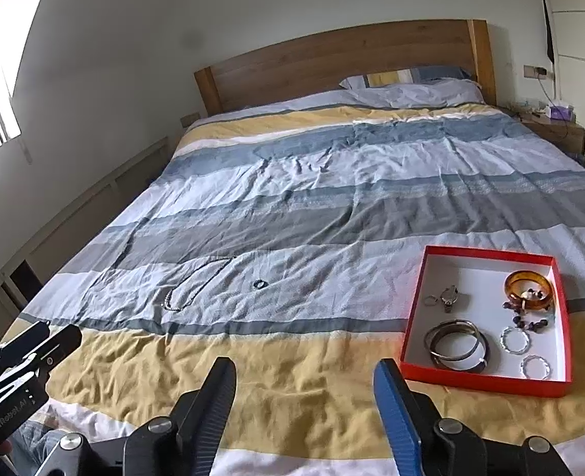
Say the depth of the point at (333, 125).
1353 mm
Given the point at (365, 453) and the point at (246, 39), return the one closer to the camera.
the point at (365, 453)
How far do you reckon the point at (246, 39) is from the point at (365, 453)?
2145 mm
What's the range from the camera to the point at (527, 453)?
51 mm
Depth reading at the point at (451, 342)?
335 mm
